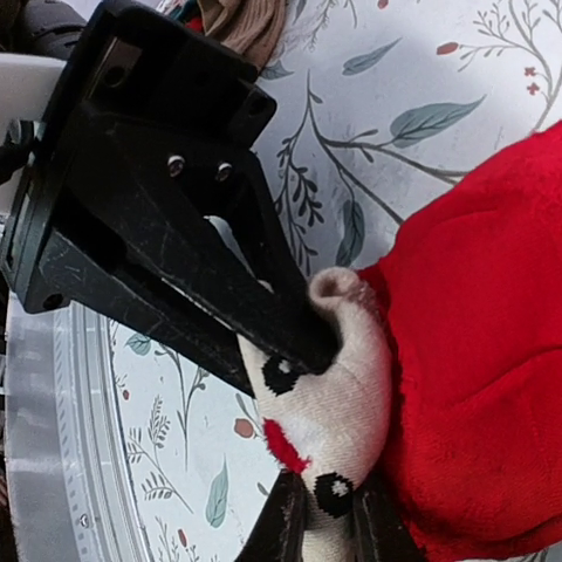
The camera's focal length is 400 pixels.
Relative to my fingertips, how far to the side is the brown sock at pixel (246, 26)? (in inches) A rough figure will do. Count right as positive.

-2

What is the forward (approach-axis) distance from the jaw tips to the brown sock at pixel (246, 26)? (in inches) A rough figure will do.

7

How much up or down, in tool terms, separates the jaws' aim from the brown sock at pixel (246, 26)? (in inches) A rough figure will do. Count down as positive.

-5

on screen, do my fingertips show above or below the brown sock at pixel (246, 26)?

below

